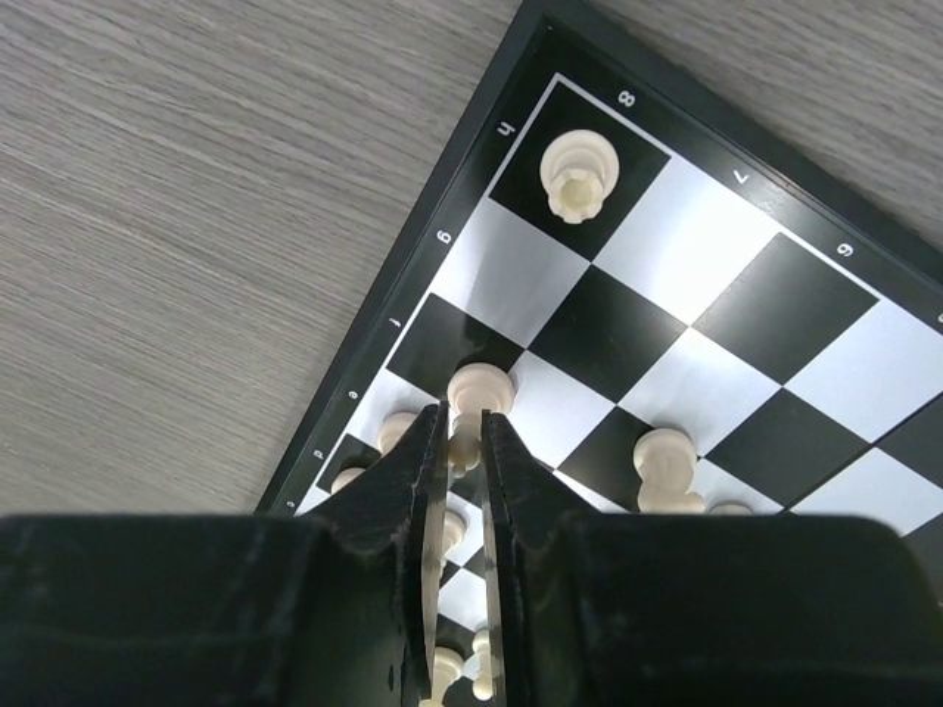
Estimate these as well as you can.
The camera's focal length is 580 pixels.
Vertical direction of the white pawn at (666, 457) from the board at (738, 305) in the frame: down
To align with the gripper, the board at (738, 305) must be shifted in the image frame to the left.
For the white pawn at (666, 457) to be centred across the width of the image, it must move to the left.
